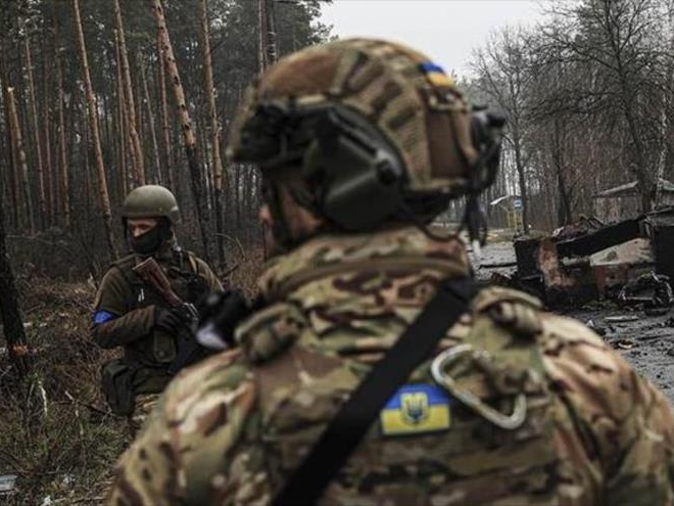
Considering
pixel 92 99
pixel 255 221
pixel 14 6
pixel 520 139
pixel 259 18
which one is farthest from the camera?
pixel 520 139

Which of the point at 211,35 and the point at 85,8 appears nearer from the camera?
the point at 85,8

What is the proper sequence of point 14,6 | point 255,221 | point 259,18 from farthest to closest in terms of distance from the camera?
point 255,221 → point 259,18 → point 14,6

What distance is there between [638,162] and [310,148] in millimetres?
26743

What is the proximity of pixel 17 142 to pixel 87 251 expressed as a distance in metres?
9.05

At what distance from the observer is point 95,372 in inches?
372

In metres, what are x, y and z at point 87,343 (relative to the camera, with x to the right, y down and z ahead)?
(-3.23, 1.18, 11.30)

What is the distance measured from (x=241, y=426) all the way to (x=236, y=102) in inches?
1797

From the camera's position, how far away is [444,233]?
4.50 ft

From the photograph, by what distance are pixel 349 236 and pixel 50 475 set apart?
17.7 ft

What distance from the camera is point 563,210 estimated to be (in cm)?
3866

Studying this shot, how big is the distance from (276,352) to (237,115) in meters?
0.52

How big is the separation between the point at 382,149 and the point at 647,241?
17562 millimetres

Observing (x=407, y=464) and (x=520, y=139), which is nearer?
(x=407, y=464)

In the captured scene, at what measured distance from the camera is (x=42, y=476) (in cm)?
597

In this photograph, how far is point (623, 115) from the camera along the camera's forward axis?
28.4m

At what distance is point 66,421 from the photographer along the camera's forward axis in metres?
6.82

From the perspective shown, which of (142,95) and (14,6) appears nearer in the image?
(14,6)

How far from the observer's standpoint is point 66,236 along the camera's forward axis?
2289cm

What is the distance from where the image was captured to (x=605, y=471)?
54.3 inches

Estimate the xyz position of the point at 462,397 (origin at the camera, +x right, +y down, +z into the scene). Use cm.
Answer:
(18, 21, 125)

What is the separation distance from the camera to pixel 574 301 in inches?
707

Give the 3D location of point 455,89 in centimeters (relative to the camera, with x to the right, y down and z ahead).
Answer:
(20, -27, 144)
